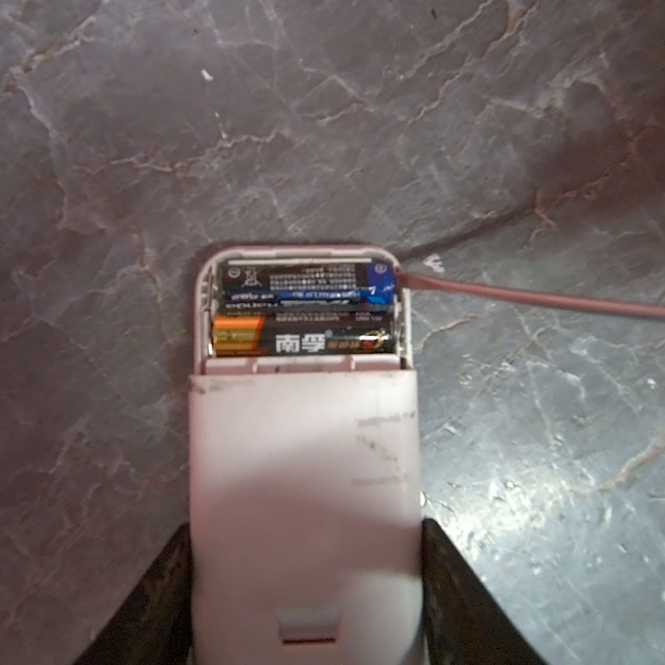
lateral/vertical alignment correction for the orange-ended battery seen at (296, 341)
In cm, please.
left by 0.1 cm, up by 4.6 cm

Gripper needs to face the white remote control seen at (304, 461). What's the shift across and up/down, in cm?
right by 0.1 cm, up by 2.6 cm

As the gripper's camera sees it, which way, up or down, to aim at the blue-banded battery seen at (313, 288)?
up

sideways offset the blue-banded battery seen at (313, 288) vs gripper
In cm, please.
right by 0.3 cm

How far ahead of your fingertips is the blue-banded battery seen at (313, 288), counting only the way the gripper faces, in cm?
2.4 cm

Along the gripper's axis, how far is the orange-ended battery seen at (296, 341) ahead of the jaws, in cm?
1.7 cm

